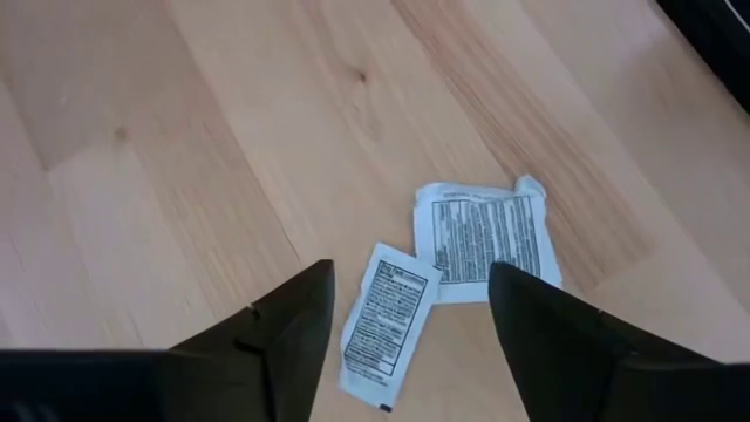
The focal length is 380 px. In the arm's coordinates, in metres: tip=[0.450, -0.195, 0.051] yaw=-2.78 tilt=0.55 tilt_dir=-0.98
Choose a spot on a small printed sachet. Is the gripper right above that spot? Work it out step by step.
Small printed sachet: at (384, 322)
Where the gripper would land: (419, 282)
Gap right in the picture: about -0.015 m
Gap up in the picture: about -0.016 m
Picture right, in the arm's axes = (cos(yaw), sin(yaw)) = (cos(-2.78), sin(-2.78)) = (-0.935, -0.354)
Picture up, in the arm's axes = (-sin(yaw), cos(yaw)) = (0.354, -0.935)
Move = gap right * picture right + gap up * picture up = -0.015 * (-0.935, -0.354) + (-0.016) * (0.354, -0.935) = (0.008, 0.020) m
Target = tip + move = (0.450, -0.195) + (0.008, 0.020) = (0.458, -0.175) m
Length of the move = sqrt(0.008^2 + 0.020^2) = 0.022 m
Lined up (within 0.02 m)? 0.022 >= 0.02, so no
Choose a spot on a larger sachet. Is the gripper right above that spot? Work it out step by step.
Larger sachet: at (486, 238)
Where the gripper would land: (419, 282)
Gap right in the picture: about 0.028 m
Gap up in the picture: about 0.017 m
Picture right, in the arm's axes = (cos(yaw), sin(yaw)) = (cos(-2.78), sin(-2.78)) = (-0.935, -0.354)
Picture up, in the arm's axes = (-sin(yaw), cos(yaw)) = (0.354, -0.935)
Move = gap right * picture right + gap up * picture up = 0.028 * (-0.935, -0.354) + 0.017 * (0.354, -0.935) = (-0.020, -0.026) m
Target = tip + move = (0.450, -0.195) + (-0.020, -0.026) = (0.430, -0.221) m
Length of the move = sqrt((-0.020)^2 + (-0.026)^2) = 0.033 m
Lined up (within 0.02 m)? 0.033 >= 0.02, so no
